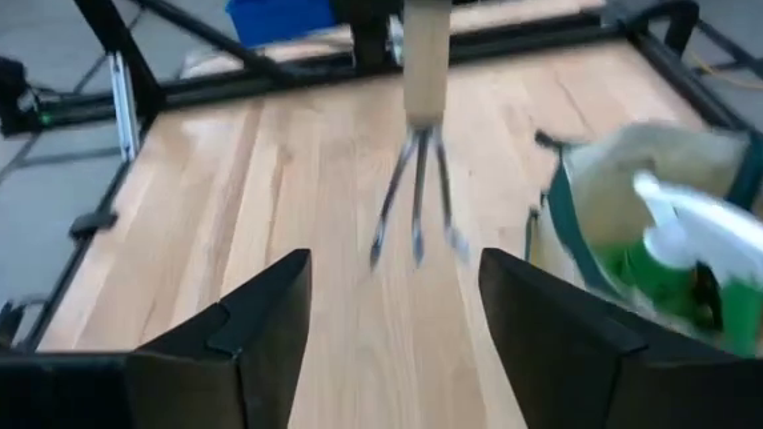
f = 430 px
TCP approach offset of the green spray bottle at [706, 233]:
10.7 centimeters
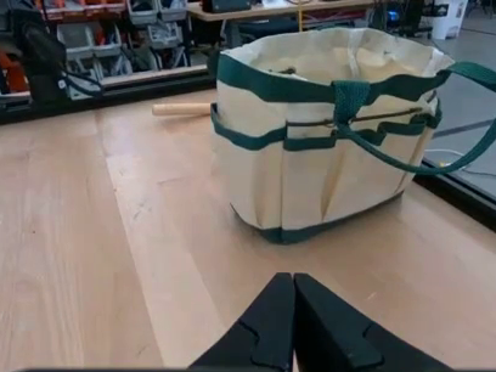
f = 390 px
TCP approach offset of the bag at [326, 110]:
17.2 centimeters
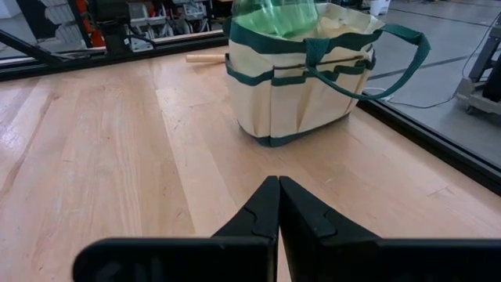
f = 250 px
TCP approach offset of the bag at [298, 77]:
18.1 centimeters
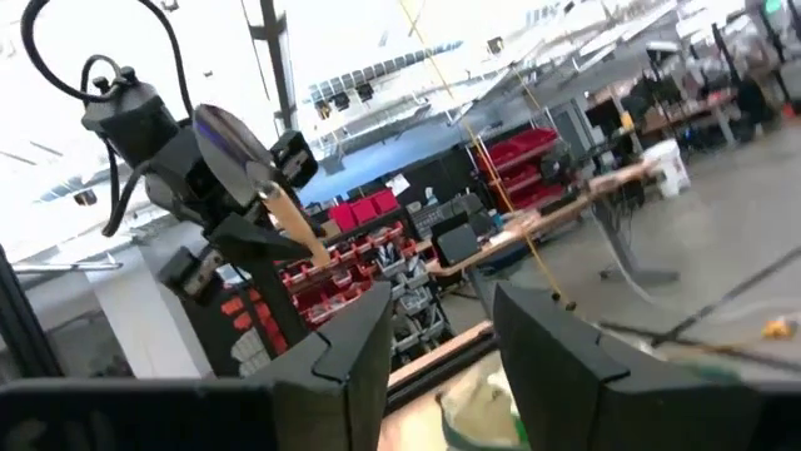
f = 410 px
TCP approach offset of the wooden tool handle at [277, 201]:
20.4 centimeters
